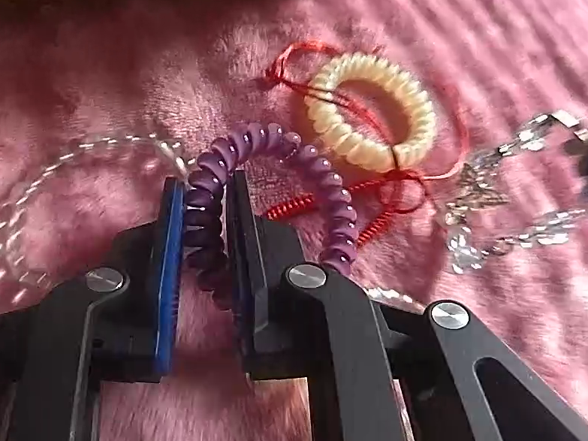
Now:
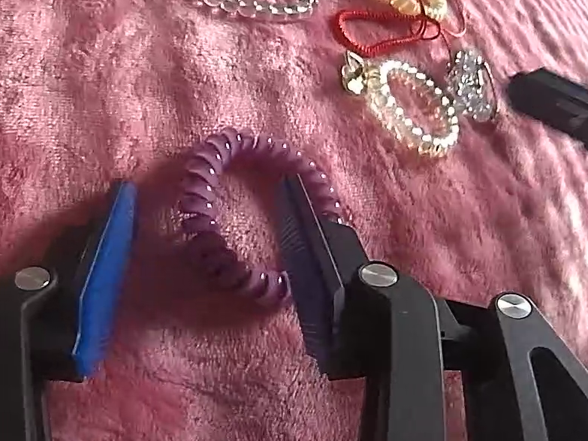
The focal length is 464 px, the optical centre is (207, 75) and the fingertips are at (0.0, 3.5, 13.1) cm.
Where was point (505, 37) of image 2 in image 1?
[520, 119]
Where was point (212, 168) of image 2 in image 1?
out of view
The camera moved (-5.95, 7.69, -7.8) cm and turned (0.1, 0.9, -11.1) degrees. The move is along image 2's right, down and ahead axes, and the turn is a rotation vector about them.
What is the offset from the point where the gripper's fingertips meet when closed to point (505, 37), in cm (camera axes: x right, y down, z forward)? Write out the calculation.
In image 1: (520, 119)
Lens distortion: too large to triangulate
Estimated depth ≈ 26.8 cm
Right of the camera ≈ 20.2 cm
Down from the camera ≈ -2.6 cm
From the fingertips = (right, down, depth) - fingertips = (20.2, -2.6, 26.8) - (0.0, 3.5, 13.1) = (20.2, -6.1, 13.7) cm
Would closing now pinch that exact spot? no
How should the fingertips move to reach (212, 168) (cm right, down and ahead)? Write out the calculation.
In image 1: out of view, so can't triangulate
Estimated depth ≈ 13.3 cm
Right of the camera = (x - centre x) · depth / focal length = (212 - 207) · 13.3 / 464 = 0.1 cm
Down from the camera = (y - centre y) · depth / focal length = (168 - 75) · 13.3 / 464 = 2.7 cm
From the fingertips = (right, down, depth) - fingertips = (0.1, 2.7, 13.3) - (0.0, 3.5, 13.1) = (0.1, -0.8, 0.2) cm
Would closing now pinch that exact spot? yes
